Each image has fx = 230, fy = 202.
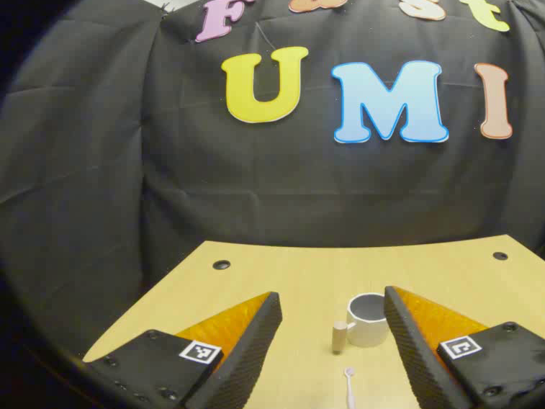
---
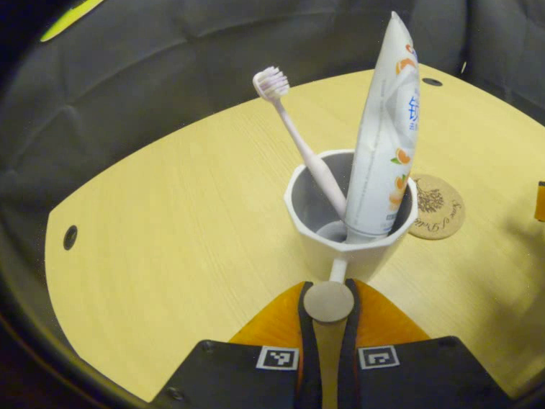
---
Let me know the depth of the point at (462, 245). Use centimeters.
Estimated at 18.1 cm.
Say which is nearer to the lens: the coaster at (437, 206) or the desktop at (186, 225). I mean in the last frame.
The coaster sits closer.
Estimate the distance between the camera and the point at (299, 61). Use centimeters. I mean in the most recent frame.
The point at (299, 61) sits about 44.0 cm away.
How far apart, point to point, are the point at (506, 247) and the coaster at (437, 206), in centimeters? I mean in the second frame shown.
I get 11.5 cm.
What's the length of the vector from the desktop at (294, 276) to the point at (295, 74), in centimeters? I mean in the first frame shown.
About 74.6 cm.
